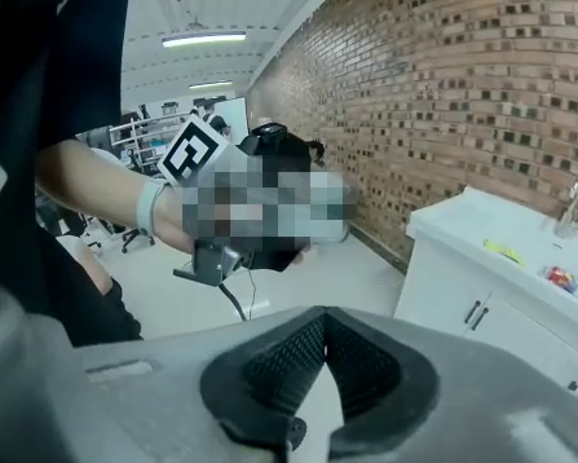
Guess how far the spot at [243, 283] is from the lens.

1562 millimetres

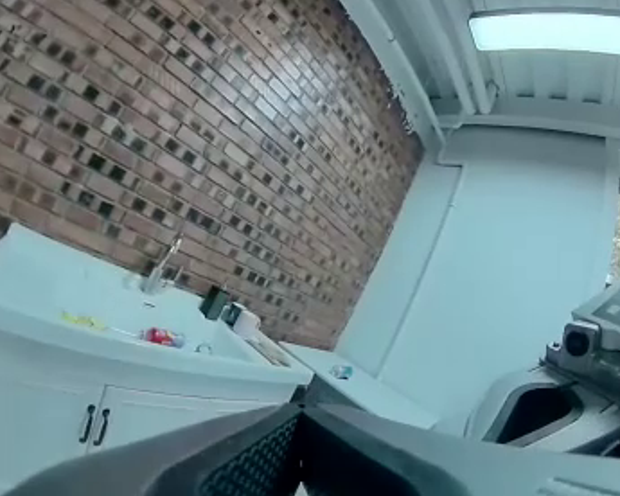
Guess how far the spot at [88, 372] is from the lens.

447 millimetres

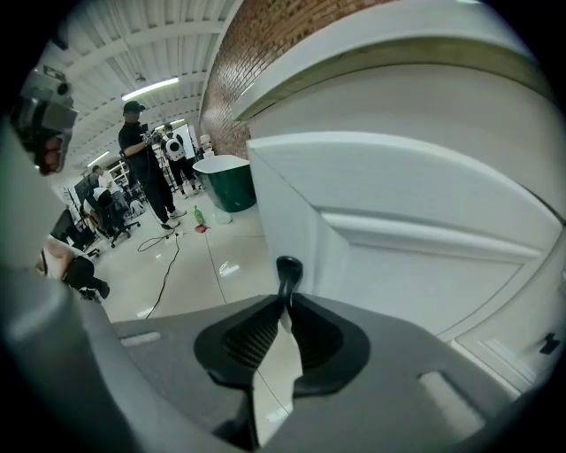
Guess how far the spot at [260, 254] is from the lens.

932 millimetres

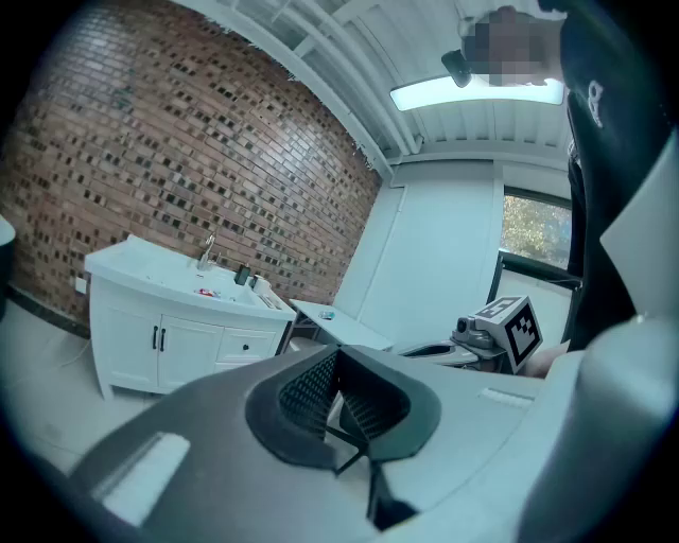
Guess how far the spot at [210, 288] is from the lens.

819 millimetres

